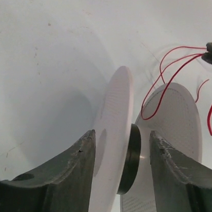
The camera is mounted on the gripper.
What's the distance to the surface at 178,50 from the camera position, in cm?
42.0 cm.
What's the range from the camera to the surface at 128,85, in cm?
19.1 cm.
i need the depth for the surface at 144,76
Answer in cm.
39.4 cm.
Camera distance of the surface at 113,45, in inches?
15.4 in.
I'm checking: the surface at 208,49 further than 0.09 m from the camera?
Yes.
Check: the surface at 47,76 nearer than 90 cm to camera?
Yes.
